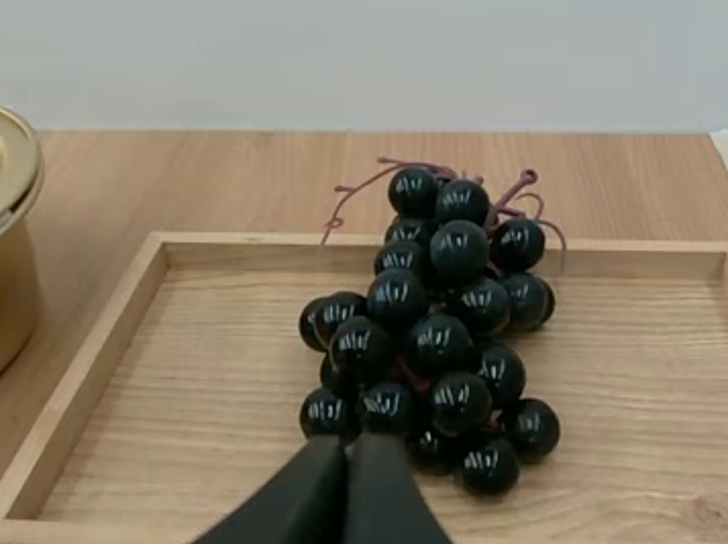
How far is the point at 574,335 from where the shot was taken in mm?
308

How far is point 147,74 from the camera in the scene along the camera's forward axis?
0.47 meters

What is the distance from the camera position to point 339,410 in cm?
25.0

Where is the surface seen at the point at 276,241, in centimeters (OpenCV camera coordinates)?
(-3.7, -1.3, 34.9)

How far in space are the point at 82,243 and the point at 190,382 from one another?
0.13 metres

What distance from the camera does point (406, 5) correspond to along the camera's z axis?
0.43m

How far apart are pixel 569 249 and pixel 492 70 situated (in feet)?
0.52

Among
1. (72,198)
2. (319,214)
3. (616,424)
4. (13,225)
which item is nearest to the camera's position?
(616,424)

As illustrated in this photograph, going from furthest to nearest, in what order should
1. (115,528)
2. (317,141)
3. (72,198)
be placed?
(317,141)
(72,198)
(115,528)

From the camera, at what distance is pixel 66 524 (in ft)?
0.78

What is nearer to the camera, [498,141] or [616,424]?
[616,424]

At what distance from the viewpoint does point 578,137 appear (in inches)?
18.10

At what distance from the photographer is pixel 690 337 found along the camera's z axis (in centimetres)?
30.2

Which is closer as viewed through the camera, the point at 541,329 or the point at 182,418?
the point at 182,418

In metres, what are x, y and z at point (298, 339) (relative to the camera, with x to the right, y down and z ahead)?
(-0.025, 0.027, 0.318)

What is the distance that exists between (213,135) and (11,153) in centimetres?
17.7

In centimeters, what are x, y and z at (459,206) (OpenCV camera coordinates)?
(3.6, -2.5, 29.6)

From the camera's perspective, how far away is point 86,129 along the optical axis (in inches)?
19.75

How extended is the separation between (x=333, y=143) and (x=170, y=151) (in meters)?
0.10

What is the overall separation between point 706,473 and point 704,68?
0.885ft

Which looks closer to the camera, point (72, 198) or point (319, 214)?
point (319, 214)

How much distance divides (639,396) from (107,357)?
197 millimetres

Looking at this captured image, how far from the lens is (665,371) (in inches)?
11.38
